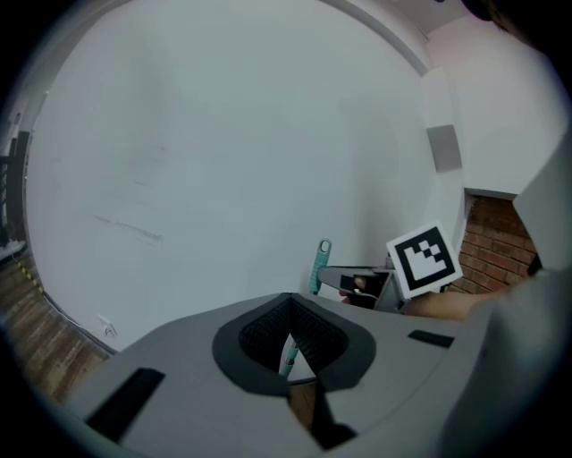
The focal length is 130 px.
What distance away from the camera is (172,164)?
22.9 cm

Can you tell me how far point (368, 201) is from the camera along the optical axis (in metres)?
0.370

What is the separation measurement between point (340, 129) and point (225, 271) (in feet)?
1.562

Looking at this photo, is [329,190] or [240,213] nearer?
[240,213]

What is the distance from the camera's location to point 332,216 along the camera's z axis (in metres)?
0.350

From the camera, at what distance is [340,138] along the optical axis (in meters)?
0.303

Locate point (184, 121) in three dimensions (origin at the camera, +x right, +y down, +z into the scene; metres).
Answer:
(-0.230, -0.240, 0.210)

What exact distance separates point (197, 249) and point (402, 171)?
0.695 m

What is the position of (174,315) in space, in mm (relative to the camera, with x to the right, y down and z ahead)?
(-355, 276, 306)

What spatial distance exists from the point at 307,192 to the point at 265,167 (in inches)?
4.51

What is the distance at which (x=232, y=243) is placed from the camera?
0.305 meters

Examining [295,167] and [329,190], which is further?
[329,190]

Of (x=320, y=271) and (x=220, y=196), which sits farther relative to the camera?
(x=220, y=196)

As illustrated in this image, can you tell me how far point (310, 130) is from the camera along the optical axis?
0.927 ft

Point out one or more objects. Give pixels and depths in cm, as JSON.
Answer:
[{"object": "mop handle", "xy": [321, 260], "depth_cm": 23.4}]

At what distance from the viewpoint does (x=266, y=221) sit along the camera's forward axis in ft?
1.024

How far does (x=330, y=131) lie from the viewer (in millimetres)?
294

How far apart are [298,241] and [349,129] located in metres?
0.343
